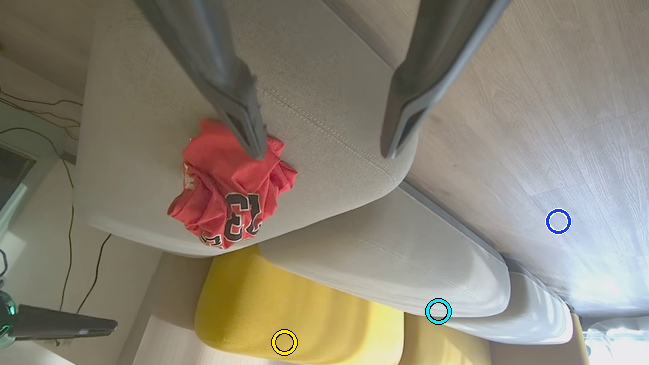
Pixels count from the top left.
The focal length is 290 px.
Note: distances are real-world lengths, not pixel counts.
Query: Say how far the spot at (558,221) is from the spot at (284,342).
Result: 1.27 m
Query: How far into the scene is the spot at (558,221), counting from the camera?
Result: 1.23 m
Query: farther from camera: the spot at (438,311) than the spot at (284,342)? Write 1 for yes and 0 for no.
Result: 1
